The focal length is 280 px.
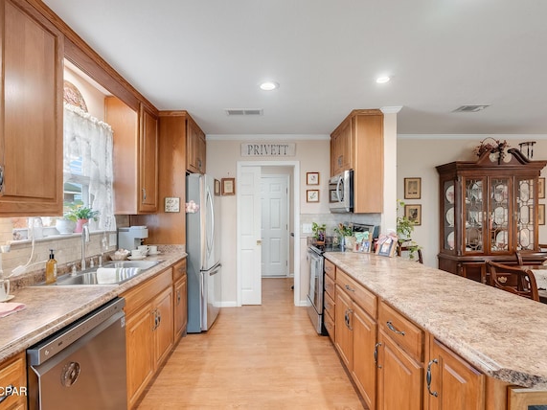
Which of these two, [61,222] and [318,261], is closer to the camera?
[61,222]

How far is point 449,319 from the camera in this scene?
3.98 ft

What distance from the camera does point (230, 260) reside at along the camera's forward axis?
4.09 metres

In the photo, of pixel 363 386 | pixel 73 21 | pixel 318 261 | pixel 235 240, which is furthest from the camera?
pixel 235 240

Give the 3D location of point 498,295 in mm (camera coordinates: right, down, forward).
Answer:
(1185, 477, 1534)

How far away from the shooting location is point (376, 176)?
3.08 metres

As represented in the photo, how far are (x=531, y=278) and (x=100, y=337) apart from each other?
9.70 ft

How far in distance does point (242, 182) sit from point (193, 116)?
48.6 inches

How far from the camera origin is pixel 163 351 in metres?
2.40

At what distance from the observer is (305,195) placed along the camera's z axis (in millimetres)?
4088

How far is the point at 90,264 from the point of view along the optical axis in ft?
7.65

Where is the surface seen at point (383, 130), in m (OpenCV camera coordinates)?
(1.18, -0.80, 3.08)

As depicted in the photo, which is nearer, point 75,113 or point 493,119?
point 75,113

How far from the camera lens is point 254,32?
169 centimetres

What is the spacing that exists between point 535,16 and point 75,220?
3297 millimetres

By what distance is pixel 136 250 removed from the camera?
2695mm

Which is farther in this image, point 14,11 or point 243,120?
point 243,120

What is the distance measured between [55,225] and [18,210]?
0.94 meters

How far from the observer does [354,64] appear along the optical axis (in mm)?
2099

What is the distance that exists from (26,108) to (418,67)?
8.17 ft

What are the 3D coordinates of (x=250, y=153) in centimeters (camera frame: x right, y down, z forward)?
(-33, -73, 404)

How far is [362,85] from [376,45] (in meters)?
0.61

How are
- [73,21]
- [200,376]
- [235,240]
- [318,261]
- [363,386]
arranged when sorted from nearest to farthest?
[73,21] < [363,386] < [200,376] < [318,261] < [235,240]
